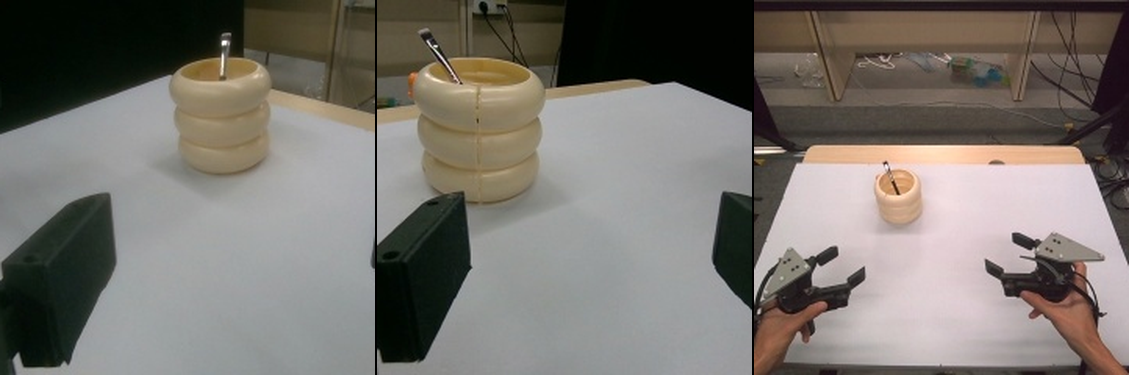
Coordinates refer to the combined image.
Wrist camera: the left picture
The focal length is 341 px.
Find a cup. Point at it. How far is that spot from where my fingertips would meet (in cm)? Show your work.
Where the fingertips would meet: at (238, 206), depth ≈ 11.2 cm
Cup: at (219, 114), depth ≈ 32.2 cm
Ahead = object depth − fingertip depth = 32.2 − 11.2 = 21.0 cm
Right of the fingertips ≈ -0.2 cm
Down from the fingertips ≈ -7.5 cm
Straight-line distance = √(ahead² + right² + down²) = √(21.0² + (-0.2)² + (-7.5)²) = 22.3 cm
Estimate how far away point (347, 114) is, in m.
0.515
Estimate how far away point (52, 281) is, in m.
0.065
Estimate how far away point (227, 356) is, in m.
0.206
